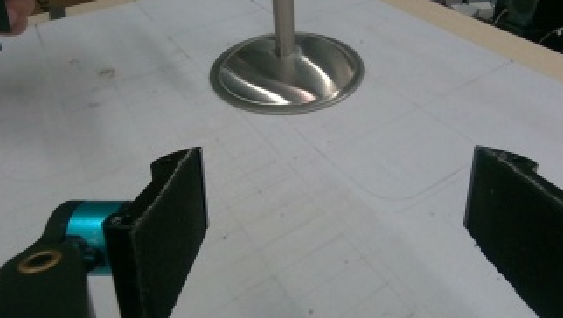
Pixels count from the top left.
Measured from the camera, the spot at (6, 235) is 24.4 cm away.
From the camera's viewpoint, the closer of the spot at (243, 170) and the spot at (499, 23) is the spot at (243, 170).
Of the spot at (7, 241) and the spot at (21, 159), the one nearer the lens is the spot at (7, 241).
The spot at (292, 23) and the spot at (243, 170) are 15.4 cm apart.
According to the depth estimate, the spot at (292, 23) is 34.3 cm from the camera.
